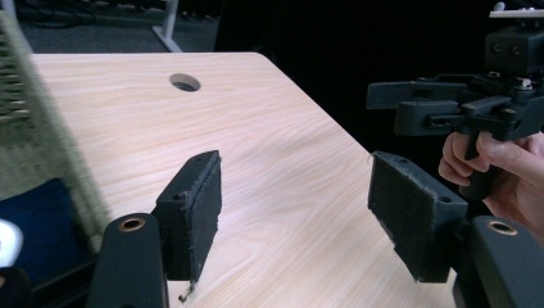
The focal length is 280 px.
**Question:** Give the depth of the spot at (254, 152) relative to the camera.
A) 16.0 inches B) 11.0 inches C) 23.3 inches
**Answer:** A)

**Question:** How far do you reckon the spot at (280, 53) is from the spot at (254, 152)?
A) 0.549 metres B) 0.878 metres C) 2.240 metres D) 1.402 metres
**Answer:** D)

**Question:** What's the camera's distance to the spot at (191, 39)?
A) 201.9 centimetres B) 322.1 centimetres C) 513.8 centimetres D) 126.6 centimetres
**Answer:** A)

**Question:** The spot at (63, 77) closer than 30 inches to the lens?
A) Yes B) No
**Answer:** A)

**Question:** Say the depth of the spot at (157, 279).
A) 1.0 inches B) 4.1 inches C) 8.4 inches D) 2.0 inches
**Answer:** D)

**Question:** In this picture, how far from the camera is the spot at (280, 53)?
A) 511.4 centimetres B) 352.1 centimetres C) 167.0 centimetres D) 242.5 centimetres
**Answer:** C)

